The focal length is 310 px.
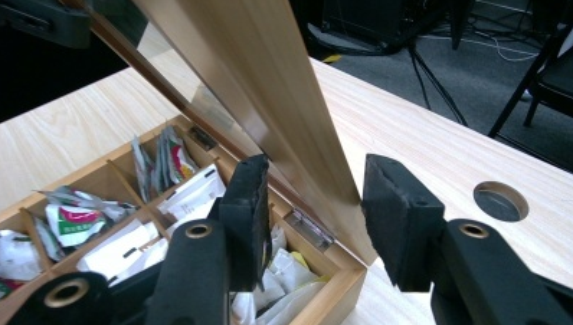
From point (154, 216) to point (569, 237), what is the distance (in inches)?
14.28

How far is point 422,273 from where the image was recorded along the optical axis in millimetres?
75

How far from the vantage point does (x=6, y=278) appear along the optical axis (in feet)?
0.682

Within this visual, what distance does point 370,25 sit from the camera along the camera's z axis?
5.295ft

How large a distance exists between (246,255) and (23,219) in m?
0.256

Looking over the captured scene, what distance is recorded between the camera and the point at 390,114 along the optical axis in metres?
0.411

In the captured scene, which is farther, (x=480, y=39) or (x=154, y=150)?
(x=480, y=39)

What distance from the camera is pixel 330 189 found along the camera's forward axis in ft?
0.289

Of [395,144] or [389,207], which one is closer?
[389,207]

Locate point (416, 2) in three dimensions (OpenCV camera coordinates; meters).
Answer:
(0.702, -0.864, 1.655)

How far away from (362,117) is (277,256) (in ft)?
0.810

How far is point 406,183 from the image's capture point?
0.259ft

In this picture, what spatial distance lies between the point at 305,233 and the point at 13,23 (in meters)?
0.224

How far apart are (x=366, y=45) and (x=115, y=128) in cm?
159.2

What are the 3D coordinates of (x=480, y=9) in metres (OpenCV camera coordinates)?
(1.187, -0.940, 1.878)

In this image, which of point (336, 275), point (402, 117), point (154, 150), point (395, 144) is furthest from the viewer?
point (402, 117)

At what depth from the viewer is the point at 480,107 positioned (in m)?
1.355

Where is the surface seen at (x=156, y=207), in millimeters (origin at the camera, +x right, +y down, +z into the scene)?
(-101, 35, 243)

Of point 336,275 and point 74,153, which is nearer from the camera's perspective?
point 336,275

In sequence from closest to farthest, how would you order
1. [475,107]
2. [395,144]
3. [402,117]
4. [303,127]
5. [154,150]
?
[303,127] → [154,150] → [395,144] → [402,117] → [475,107]

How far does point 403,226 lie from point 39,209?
11.37 inches

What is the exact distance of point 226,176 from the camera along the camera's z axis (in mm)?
266

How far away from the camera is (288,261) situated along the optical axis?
0.747 feet
